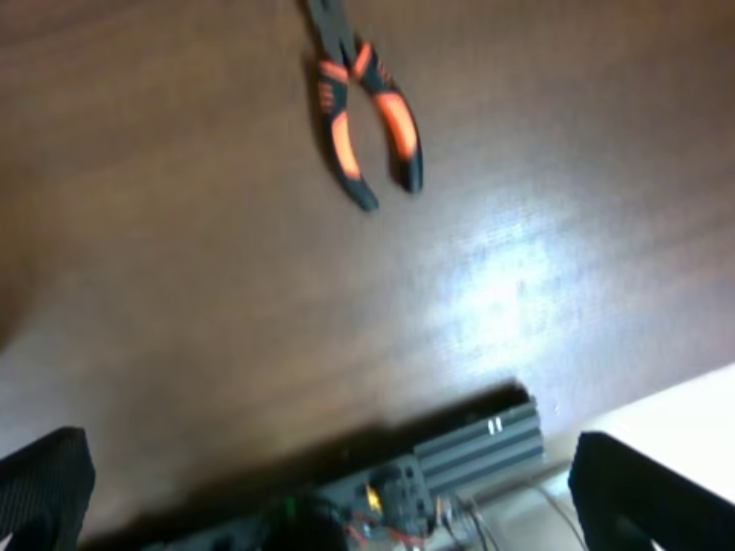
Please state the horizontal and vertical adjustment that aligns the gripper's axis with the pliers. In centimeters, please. Right: 1.0cm / up: 6.5cm
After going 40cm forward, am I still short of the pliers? No
